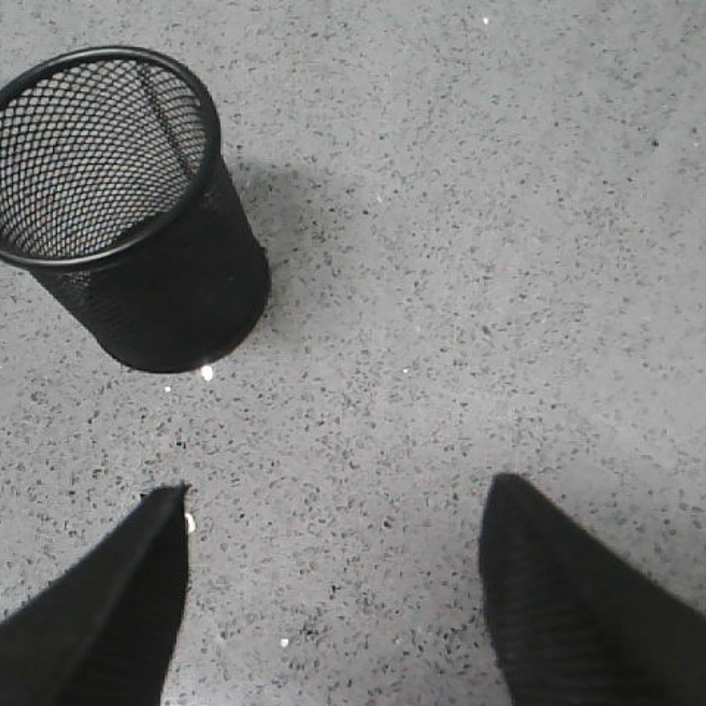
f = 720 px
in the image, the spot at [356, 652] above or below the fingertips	below
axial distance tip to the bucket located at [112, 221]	22 centimetres
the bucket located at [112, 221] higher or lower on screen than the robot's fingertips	higher
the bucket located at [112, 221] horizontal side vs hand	left
